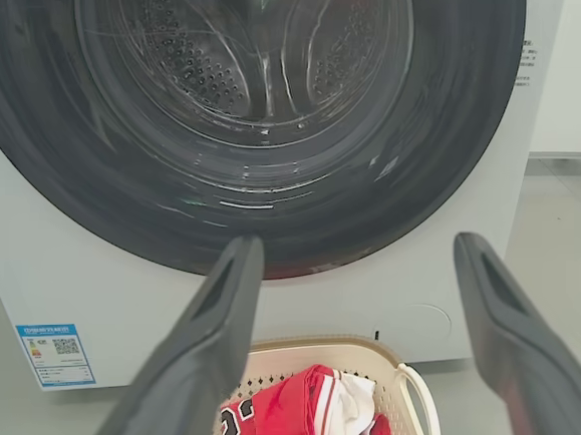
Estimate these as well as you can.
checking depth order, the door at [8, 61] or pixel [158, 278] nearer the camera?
Pretty sure it's the door at [8, 61].

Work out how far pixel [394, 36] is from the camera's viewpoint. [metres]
Pixel [394, 36] sits about 0.410 m away.

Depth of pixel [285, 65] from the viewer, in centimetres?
Approximately 46.1 cm.

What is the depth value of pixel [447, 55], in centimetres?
38.7 cm from the camera.

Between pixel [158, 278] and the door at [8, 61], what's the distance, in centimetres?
Around 24.8 cm.

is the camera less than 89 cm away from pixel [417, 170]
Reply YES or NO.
YES

